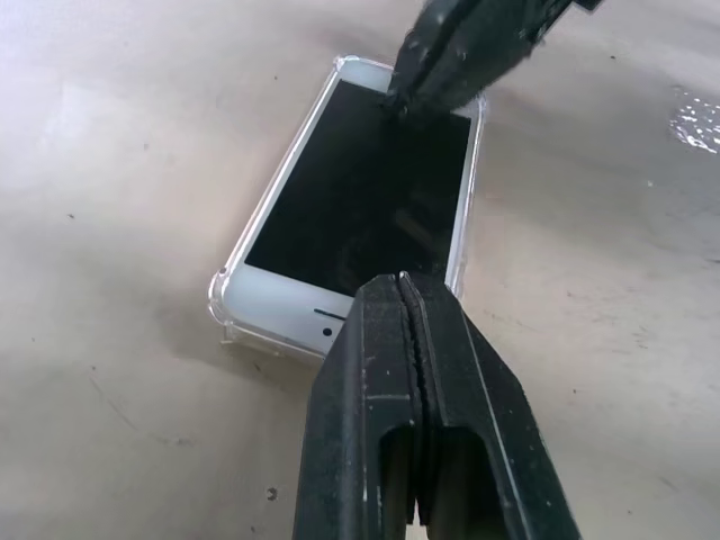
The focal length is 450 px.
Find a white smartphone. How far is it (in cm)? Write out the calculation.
Position in the image: (349, 168)
Opposite edges: (275, 174), (459, 277)
Size in pixels = √((459 - 275)² + (277 - 174)²) = 211 px
Actual size ≈ 5.8 cm
Distance = focal length · actual size / size in pixels = 450 · 5.8 / 211 = 12.4 cm
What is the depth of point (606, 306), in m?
0.125
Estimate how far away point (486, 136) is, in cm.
15.2
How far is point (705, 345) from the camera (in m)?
0.122
